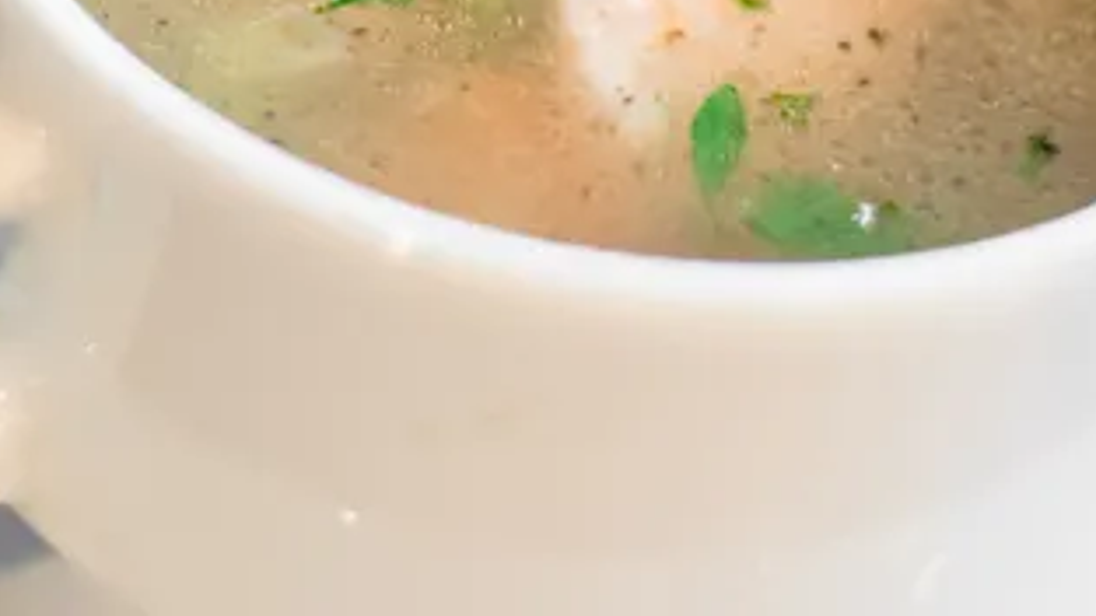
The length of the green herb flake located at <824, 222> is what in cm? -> 1.2 cm
